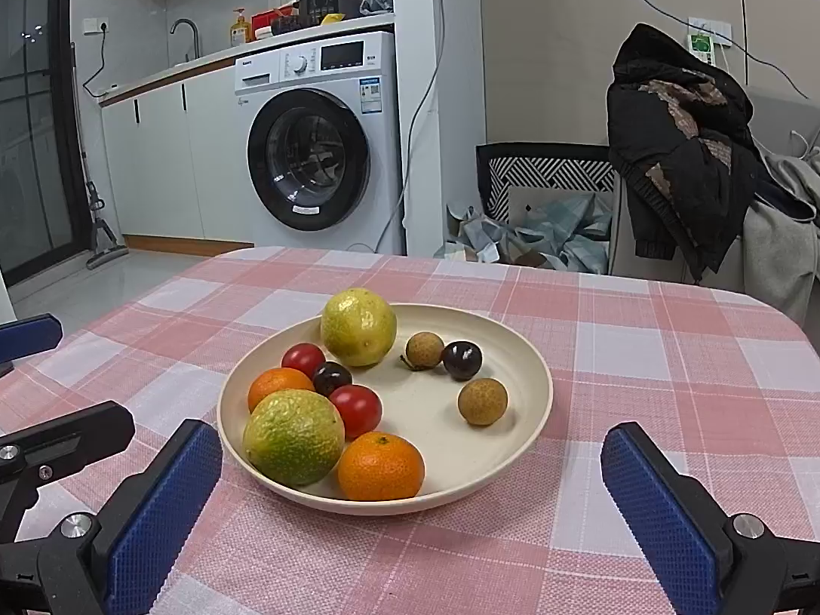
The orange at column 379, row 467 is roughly 39 millimeters across.
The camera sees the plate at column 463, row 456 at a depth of 236 millimeters.
